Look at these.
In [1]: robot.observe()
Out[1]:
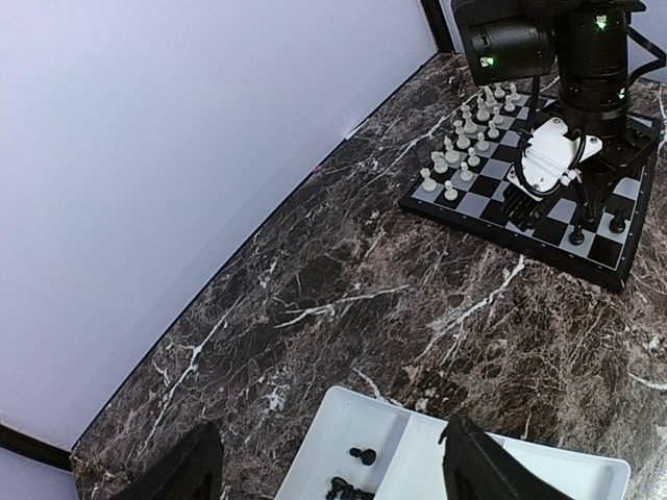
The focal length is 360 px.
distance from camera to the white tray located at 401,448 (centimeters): 26.5
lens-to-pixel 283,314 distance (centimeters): 43.8
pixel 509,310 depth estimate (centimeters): 30.7
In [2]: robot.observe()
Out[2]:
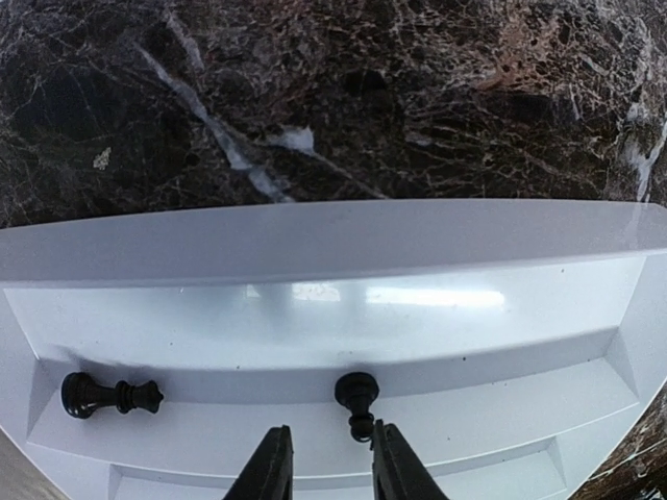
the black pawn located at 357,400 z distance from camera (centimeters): 11.6
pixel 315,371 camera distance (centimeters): 11.8
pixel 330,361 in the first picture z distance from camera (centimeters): 36.6
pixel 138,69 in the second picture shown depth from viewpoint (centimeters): 7.4
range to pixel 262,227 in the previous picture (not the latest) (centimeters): 57.0
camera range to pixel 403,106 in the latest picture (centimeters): 8.2
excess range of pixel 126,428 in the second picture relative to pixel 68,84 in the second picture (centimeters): 3.8
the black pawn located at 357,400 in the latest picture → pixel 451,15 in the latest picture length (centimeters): 12.0
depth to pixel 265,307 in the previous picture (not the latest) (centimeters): 45.8
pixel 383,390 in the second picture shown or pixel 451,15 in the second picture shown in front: pixel 451,15 in the second picture shown
